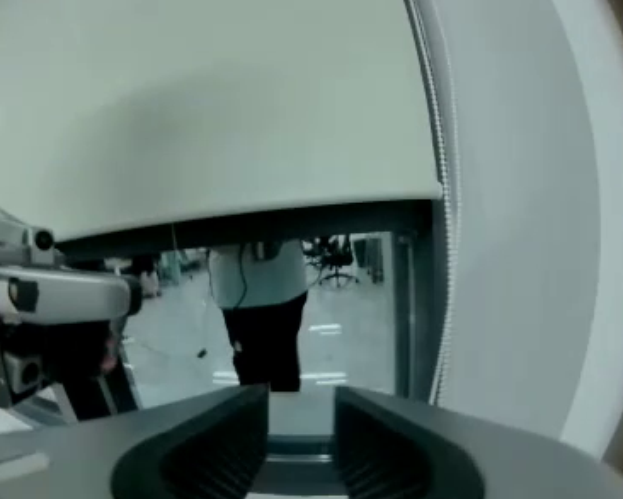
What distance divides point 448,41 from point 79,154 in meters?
0.60

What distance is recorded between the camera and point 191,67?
334mm

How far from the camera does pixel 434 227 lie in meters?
0.37

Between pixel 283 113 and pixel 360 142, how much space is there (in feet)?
0.38

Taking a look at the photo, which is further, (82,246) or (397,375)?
(397,375)

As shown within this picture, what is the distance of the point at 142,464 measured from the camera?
41 mm

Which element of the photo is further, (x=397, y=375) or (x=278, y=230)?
(x=397, y=375)

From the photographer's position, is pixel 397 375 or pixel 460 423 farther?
pixel 397 375

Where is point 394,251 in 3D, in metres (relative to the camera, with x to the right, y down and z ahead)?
(0.173, 0.003, 0.526)

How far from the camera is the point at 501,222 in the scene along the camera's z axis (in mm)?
237

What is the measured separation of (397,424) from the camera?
71 mm

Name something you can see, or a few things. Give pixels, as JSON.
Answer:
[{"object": "bead cord", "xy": [426, 57]}]

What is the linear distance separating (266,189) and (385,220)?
19.4 cm

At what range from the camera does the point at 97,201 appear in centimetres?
35.0

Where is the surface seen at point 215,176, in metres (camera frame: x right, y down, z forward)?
(-0.135, -0.105, 0.346)

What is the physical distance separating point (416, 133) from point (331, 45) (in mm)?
184

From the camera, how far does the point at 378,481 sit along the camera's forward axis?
7.2cm

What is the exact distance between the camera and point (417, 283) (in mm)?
446
